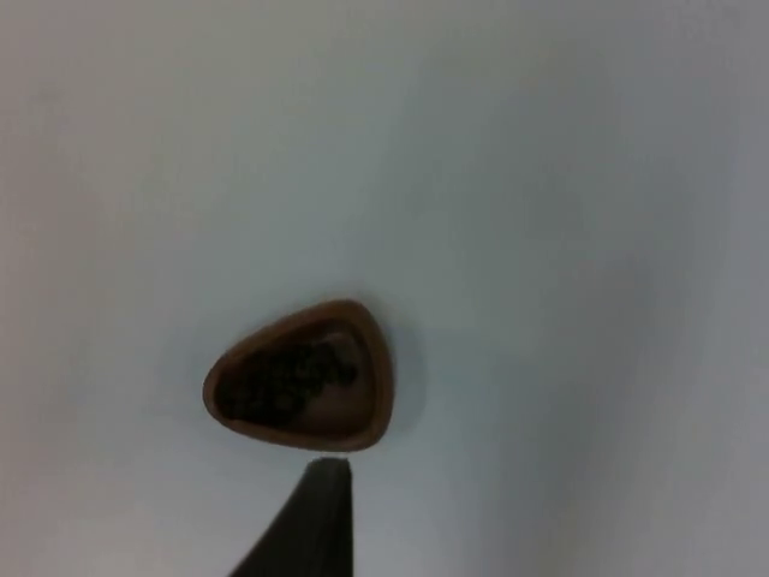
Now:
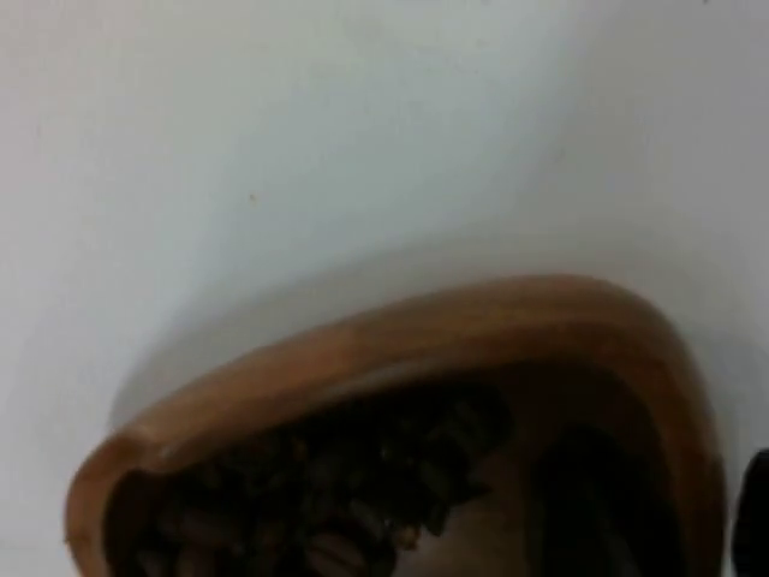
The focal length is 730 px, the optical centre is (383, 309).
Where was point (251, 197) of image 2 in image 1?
[294, 280]
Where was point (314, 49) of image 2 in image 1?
[311, 237]
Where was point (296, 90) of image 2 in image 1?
[306, 249]
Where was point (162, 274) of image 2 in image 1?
[268, 306]
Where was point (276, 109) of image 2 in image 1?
[301, 254]
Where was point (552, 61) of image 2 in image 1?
[379, 234]
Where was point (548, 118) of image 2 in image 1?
[380, 249]
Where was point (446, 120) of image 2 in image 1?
[351, 252]
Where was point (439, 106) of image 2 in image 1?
[348, 249]
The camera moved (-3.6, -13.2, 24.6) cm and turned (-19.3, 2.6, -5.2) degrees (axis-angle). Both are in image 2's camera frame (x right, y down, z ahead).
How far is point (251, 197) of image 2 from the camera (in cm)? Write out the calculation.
In image 1: (294, 280)
Lens distortion: small
With the camera's turn undone = (294, 280) rotated by (19.3, -2.6, 5.2) degrees = (267, 9)
Disparity in y = 9 - 197 = -188 px
Pixels from centre = 9 - 309 = -300 px
Depth = (focal length × move down - pixels from centre × move ahead) / disparity = (730 × (-13.2) - (-300) × 24.6) / (-188) = (-9636 - (-7380)) / (-188) = -2256 / (-188) = 12.0 cm
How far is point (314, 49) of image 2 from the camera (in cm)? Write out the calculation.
In image 1: (311, 237)
Lens distortion: small
With the camera's turn undone = (311, 237) rotated by (19.3, -2.6, 5.2) degrees = (288, -40)
Disparity in y = -40 - 49 = -89 px
Pixels from centre = -40 - 309 = -349 px
Depth = (focal length × move down - pixels from centre × move ahead) / disparity = (730 × (-13.2) - (-349) × 24.6) / (-89) = (-9636 - (-8585.4)) / (-89) = -1050.6 / (-89) = 11.8 cm
